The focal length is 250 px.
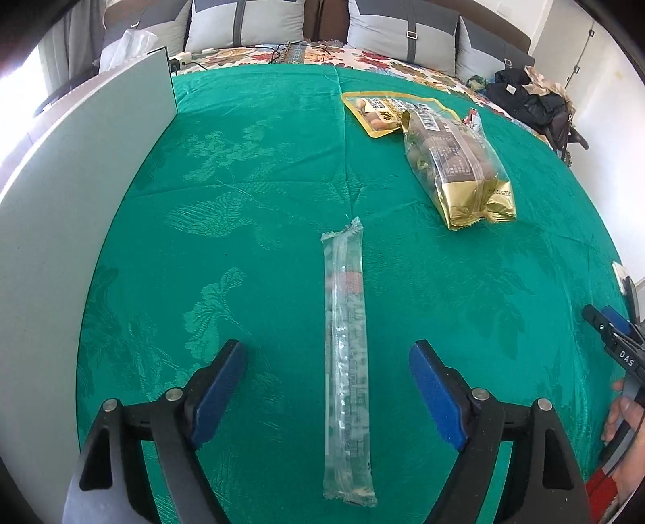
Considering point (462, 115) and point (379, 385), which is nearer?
point (379, 385)

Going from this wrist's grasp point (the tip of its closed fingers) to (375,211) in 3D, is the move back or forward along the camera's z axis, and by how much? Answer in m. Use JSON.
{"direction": "forward", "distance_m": 0.042}

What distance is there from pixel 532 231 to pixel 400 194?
169mm

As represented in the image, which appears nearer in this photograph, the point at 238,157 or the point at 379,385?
the point at 379,385

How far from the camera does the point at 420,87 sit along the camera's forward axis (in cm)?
35.8

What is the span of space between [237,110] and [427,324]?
0.290 meters

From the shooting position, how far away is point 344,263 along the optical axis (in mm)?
125

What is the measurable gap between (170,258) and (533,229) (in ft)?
1.113

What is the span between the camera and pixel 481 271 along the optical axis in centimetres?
16.1

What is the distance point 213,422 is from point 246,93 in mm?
357

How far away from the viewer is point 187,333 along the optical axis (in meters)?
0.118

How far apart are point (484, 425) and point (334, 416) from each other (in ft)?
0.231

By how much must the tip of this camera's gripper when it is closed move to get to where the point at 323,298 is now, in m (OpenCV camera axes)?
(-0.001, -0.023, 0.007)

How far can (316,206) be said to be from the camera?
0.168 m

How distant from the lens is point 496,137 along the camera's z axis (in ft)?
1.007

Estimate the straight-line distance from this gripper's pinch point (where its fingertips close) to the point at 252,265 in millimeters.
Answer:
61

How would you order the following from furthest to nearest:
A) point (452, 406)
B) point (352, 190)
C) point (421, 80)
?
point (421, 80), point (352, 190), point (452, 406)

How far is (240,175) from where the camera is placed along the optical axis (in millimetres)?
176

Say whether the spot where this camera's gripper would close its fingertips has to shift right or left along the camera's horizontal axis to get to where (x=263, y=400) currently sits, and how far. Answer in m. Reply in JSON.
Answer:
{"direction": "left", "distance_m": 0.030}

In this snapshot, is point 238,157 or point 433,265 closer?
point 433,265

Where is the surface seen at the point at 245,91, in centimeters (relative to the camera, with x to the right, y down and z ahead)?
(-11.0, -25.5, 25.8)

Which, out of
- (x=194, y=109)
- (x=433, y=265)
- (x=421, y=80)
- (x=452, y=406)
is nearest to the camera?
(x=452, y=406)

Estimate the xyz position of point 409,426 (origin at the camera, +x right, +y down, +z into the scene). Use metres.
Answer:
(0.044, 0.079, 0.109)

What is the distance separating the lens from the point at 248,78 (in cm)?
28.6

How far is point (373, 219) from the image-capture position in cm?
16.8

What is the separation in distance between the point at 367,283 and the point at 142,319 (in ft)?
0.452

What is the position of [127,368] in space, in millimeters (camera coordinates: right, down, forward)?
(-114, 53, 102)
